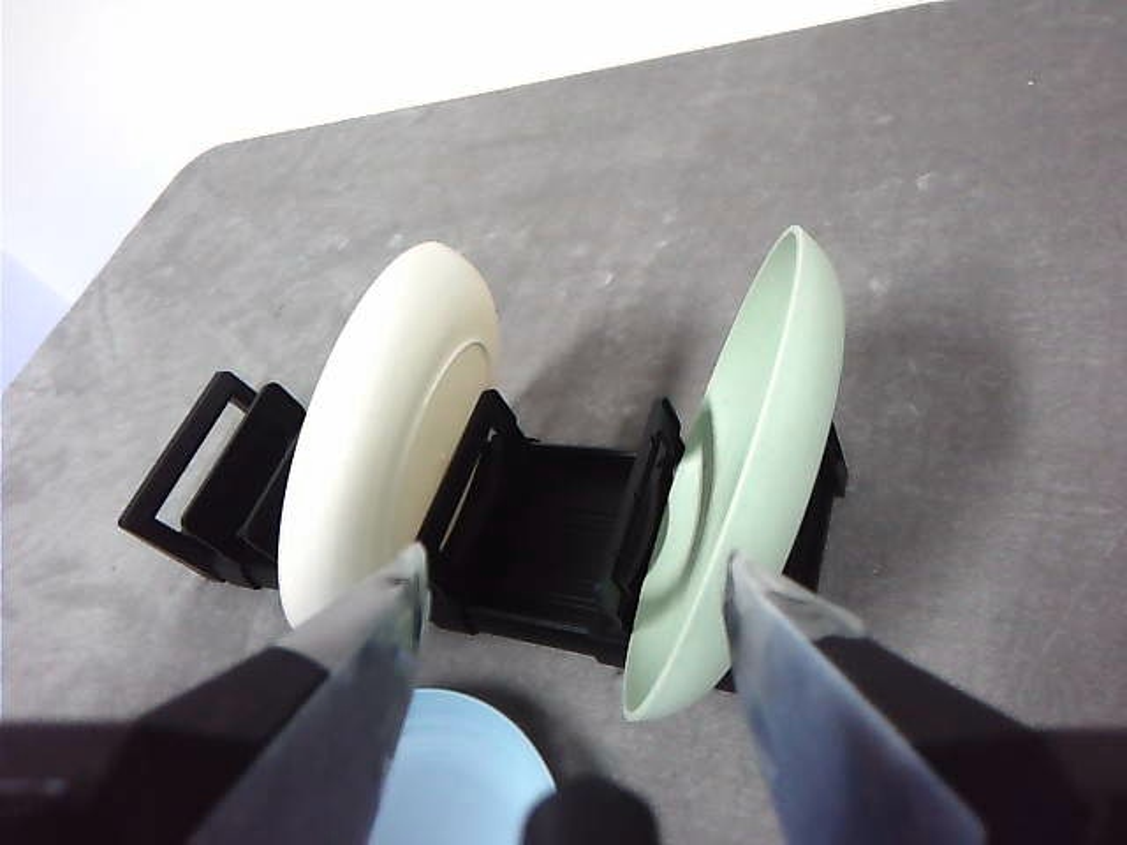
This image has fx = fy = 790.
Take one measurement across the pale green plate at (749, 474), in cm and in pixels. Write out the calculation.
Physical span ≈ 16.1 cm
Opposite edges: (666, 715), (821, 249)
Span in the image = √((821 - 666)² + (715 - 249)²) = 491 px
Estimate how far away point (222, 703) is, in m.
0.082
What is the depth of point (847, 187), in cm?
51.1
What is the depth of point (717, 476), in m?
0.400
